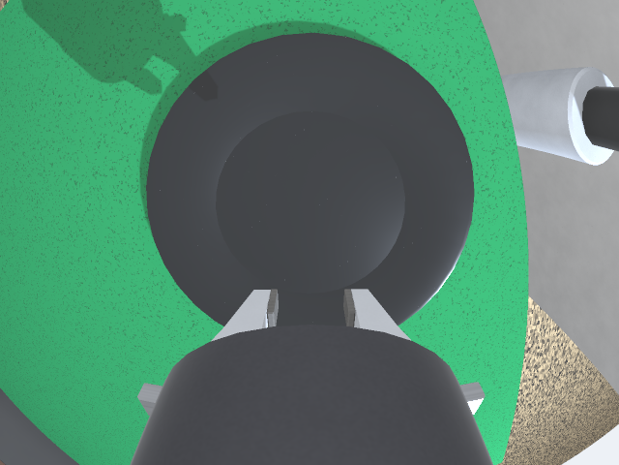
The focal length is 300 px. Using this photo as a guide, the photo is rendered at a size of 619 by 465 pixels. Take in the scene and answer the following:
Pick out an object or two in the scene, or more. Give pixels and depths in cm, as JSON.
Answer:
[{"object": "plate", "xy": [309, 181], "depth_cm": 21.0}]

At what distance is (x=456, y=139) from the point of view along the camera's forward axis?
0.611 feet

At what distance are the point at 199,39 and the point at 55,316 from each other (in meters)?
0.341

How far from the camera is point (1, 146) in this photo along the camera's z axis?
193mm

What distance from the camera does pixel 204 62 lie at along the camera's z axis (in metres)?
0.182

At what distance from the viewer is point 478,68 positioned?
7.12 inches

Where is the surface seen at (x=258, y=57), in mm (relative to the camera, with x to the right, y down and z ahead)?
(-32, -110, 169)

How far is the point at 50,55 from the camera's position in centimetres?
16.7

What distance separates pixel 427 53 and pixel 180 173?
0.196 meters

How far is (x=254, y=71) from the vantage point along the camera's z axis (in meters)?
0.174

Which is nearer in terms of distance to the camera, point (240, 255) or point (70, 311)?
point (240, 255)

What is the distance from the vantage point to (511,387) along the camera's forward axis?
0.309 m

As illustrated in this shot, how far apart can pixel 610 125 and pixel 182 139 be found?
320mm

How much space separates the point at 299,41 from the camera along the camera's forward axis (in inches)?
6.48

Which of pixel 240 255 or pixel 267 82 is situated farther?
pixel 240 255

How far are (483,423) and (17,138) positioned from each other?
2.228 ft

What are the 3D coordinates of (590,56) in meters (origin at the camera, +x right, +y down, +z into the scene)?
(0.459, -0.287, 0.284)

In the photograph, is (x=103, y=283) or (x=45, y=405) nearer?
(x=103, y=283)
